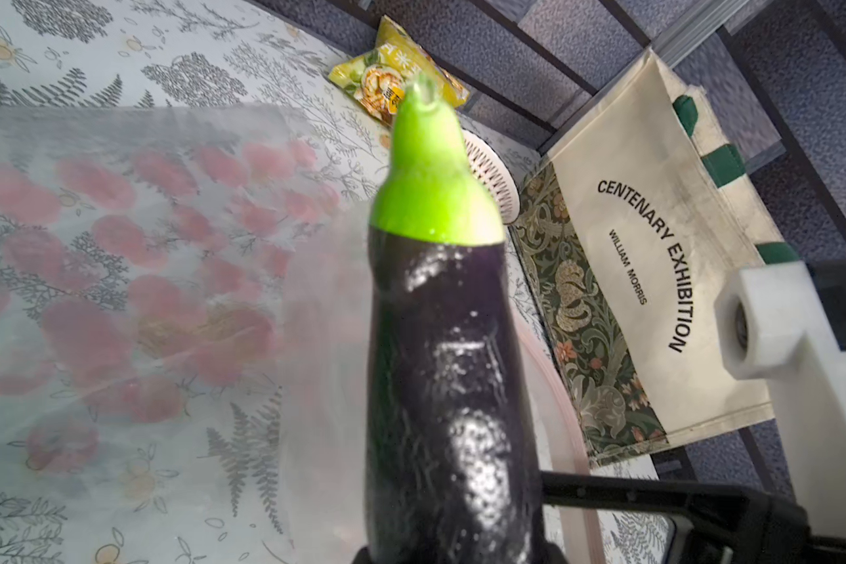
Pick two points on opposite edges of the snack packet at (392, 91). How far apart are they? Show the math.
Physical size ≈ 8.8 cm
Edge pixels: (371, 114), (428, 54)
Apparent size = √((428 − 371)² + (114 − 54)²) = 83 px
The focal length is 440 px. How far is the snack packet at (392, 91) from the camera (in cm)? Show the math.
Distance from the camera = focal length × physical size / apparent size = 440 × 8.8 / 83 = 46.7 cm
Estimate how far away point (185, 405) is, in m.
0.25
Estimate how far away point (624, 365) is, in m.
0.46
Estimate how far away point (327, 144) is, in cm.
41.7
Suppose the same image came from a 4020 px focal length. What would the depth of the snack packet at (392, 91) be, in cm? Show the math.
Distance from the camera = focal length × physical size / apparent size = 4020 × 8.8 / 83 = 426.2 cm
